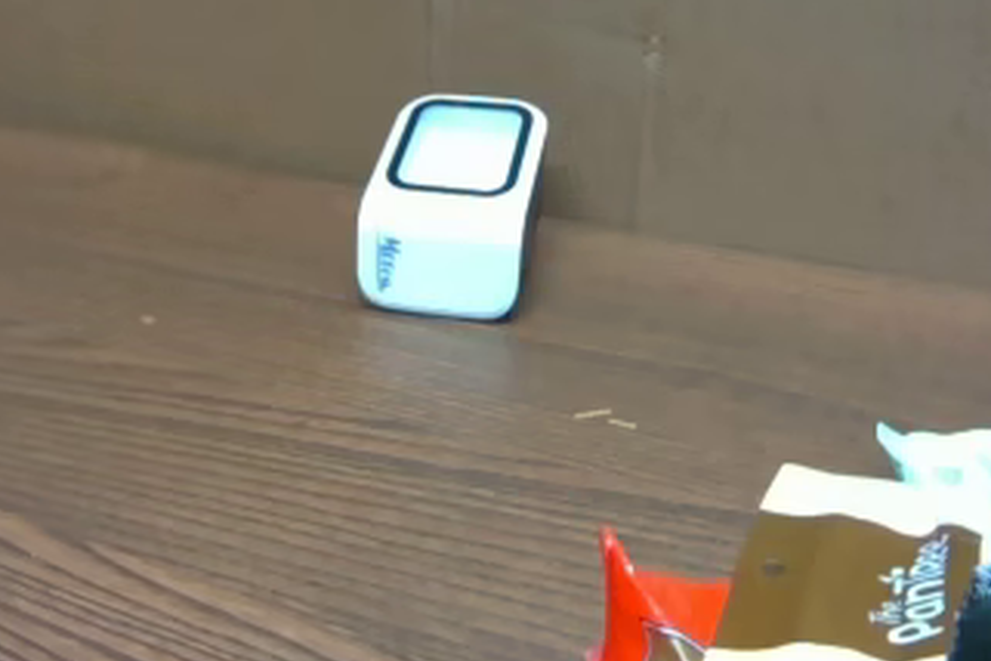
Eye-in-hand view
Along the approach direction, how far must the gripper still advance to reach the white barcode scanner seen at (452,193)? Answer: 42.9 cm.
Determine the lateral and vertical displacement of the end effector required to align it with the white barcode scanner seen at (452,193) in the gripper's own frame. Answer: Left 0.7 cm, then down 12.3 cm.
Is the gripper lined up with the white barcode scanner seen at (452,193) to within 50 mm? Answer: Nope.
